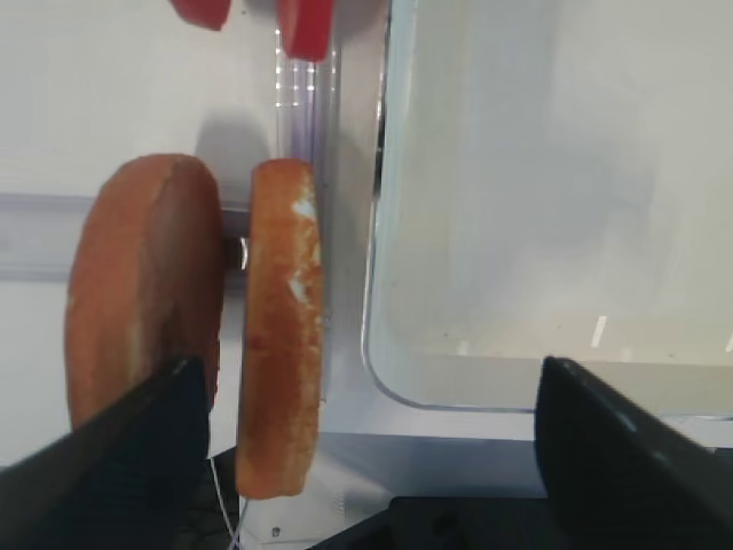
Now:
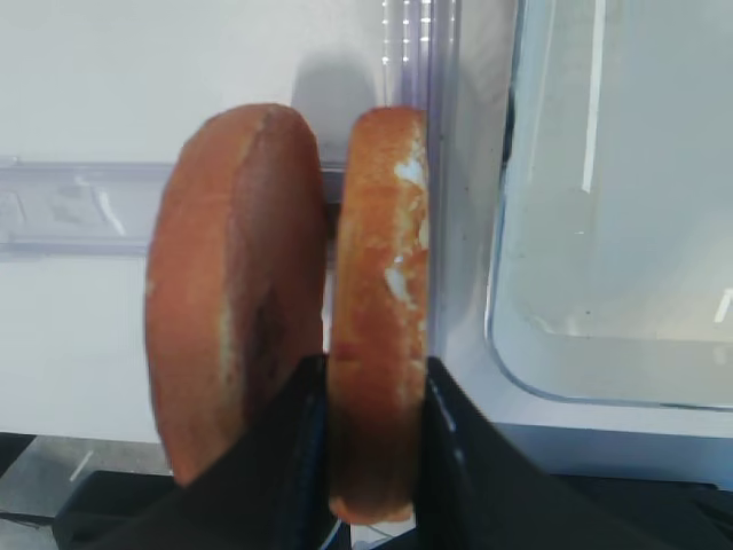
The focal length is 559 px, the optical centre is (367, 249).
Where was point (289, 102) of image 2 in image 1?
[193, 152]
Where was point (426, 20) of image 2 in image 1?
[311, 87]
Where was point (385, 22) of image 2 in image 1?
[278, 87]
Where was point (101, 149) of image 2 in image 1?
[11, 183]
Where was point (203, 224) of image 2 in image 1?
[119, 251]
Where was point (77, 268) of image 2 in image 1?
out of view
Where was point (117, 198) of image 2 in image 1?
[23, 229]
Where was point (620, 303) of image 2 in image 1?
[471, 324]
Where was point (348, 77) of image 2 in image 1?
[246, 132]
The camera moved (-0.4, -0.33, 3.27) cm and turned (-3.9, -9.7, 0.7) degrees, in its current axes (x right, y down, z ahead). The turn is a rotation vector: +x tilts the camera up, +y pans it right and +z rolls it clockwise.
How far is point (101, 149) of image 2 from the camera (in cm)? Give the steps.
Match in image 1: (11, 183)
Lens distortion: small
Corrected for the turn = (11, 183) rotated by (3.9, 9.7, -0.7) degrees = (129, 155)
Disparity in x = 129 - 101 = 28 px
Pixels from centre = 129 - 367 = -238 px
Depth = (focal length · move right - pixels from centre · move ahead) / disparity = (559 · (-0.4) - (-238) · 3.27) / 28 = (-223.6 - (-778.26)) / 28 = 554.66 / 28 = 19.8 cm
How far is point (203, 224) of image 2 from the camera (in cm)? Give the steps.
Match in image 1: (119, 251)
Lens distortion: small
Corrected for the turn = (119, 251) rotated by (3.9, 9.7, -0.7) degrees = (225, 216)
Disparity in x = 225 - 203 = 22 px
Pixels from centre = 225 - 367 = -142 px
Depth = (focal length · move right - pixels from centre · move ahead) / disparity = (559 · (-0.4) - (-142) · 3.27) / 22 = (-223.6 - (-464.34)) / 22 = 240.74 / 22 = 10.9 cm
